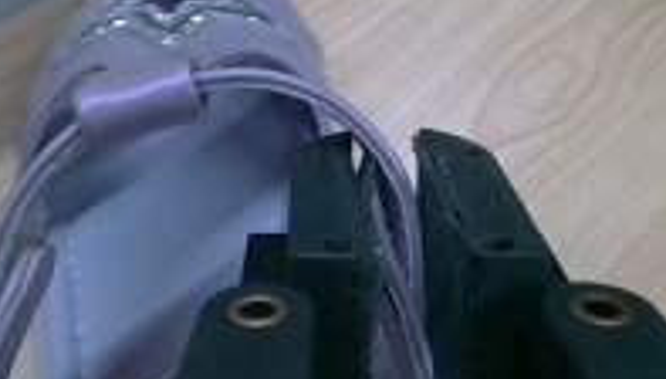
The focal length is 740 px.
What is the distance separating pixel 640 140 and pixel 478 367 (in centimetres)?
14.4

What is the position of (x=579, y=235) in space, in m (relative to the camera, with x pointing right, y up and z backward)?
(0.062, -0.011, -0.187)

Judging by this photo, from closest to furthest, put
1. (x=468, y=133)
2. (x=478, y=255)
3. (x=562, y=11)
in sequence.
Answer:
(x=478, y=255), (x=468, y=133), (x=562, y=11)

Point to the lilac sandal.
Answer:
(153, 167)

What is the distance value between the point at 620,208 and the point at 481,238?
0.126 m

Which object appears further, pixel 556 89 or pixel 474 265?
pixel 556 89

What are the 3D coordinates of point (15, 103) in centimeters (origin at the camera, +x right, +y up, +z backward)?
(-8.3, 2.2, -18.7)

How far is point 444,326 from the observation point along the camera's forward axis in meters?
0.087

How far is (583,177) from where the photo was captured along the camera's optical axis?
0.640 ft

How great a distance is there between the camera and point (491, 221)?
0.083 meters

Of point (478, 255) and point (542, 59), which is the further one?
point (542, 59)

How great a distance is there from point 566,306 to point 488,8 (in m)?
0.164

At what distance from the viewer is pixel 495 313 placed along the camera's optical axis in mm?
78

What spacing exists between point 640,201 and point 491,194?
12.1 cm

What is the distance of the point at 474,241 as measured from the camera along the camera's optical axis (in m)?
0.079

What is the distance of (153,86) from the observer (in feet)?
0.321

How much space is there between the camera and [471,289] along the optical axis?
7.8cm

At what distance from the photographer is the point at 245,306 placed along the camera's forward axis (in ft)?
0.241
